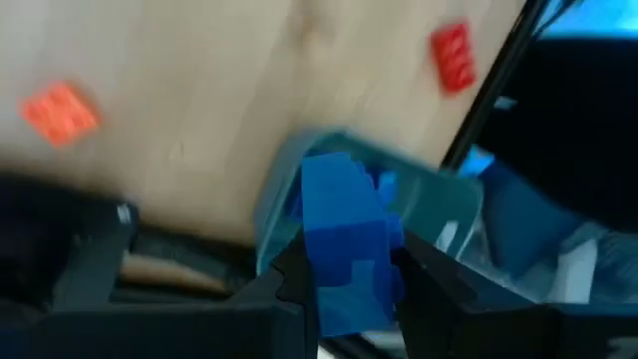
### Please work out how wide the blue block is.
Approximately 2.1cm.

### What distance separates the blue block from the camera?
It's 7.8cm away.

